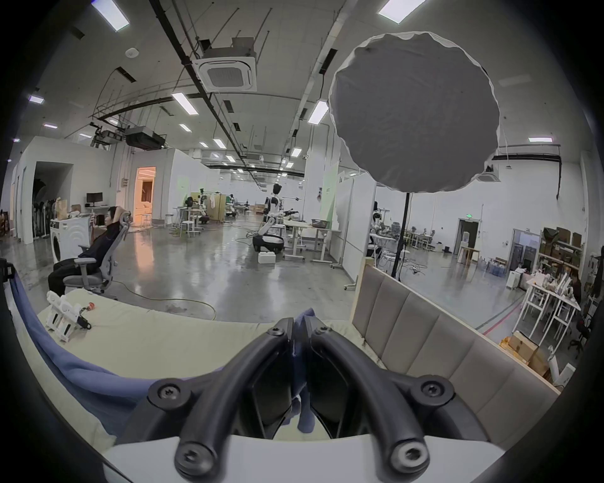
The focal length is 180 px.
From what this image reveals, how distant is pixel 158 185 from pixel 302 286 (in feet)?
20.455

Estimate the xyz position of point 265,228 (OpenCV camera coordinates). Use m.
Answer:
(-0.808, -0.308, 3.881)

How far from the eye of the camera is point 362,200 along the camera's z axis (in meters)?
2.623

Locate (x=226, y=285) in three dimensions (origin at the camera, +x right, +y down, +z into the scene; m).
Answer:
(-0.999, 0.571, 2.184)

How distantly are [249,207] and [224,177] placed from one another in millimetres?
1620

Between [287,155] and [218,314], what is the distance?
21.681ft

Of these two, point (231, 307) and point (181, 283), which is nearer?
point (231, 307)

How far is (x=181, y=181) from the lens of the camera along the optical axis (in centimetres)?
536.2

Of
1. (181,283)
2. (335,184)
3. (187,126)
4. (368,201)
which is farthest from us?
(187,126)

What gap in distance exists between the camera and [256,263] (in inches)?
123.99

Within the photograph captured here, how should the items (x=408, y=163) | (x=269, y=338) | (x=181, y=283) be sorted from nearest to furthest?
(x=269, y=338) < (x=408, y=163) < (x=181, y=283)

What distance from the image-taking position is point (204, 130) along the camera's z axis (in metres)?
5.330

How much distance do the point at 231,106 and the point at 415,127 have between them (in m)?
6.652

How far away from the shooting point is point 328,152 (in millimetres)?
5423

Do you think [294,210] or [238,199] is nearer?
[294,210]

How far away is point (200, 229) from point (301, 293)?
14.676ft

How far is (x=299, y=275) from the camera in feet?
9.387

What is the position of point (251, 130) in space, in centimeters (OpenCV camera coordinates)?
(-202.2, -443.5, 600.3)

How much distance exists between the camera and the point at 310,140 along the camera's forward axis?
538.9cm

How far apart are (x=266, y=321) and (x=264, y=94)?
6160 millimetres

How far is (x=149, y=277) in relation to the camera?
6.255 feet

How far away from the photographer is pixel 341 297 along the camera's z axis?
224.0 centimetres
